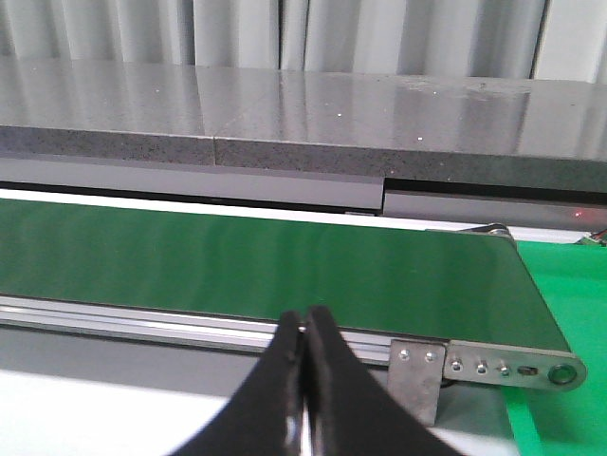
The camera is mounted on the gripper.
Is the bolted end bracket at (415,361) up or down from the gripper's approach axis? Down.
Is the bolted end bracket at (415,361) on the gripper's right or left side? Right.
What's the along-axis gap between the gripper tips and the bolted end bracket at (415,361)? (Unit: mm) ~150 mm.
